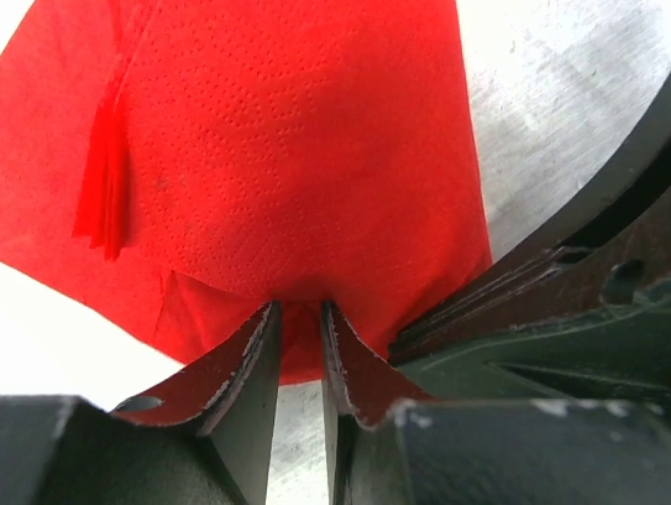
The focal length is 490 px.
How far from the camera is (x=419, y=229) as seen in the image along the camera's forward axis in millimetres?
147

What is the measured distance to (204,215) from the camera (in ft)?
0.457

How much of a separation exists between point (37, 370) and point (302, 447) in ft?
0.283

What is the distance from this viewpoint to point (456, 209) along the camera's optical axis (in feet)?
0.489

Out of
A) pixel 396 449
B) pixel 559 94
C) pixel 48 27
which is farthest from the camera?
pixel 559 94

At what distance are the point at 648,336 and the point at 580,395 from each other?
2.7 centimetres

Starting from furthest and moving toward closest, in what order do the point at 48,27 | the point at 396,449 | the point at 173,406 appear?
the point at 48,27, the point at 173,406, the point at 396,449

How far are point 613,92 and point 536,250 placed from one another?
0.253ft

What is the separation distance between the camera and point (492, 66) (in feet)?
0.487

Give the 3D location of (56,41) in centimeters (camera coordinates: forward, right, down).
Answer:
(12.6, -7.4, -5.6)

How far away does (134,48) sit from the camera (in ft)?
0.426

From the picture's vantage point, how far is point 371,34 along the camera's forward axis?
134mm

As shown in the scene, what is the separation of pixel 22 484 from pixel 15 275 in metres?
0.128

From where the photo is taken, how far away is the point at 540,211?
0.160 m

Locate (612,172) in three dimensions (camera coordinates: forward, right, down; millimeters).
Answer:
(105, 59, -17)

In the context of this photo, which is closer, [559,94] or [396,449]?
[396,449]

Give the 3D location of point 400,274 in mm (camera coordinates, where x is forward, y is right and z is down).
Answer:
(149, 20, 7)

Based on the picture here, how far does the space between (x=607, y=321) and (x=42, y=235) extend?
5.56 inches

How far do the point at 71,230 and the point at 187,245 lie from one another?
3.3 cm

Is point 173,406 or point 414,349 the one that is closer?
point 173,406

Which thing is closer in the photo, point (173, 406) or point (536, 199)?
point (173, 406)

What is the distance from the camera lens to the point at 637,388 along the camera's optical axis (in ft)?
0.345

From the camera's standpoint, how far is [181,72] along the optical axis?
133 mm
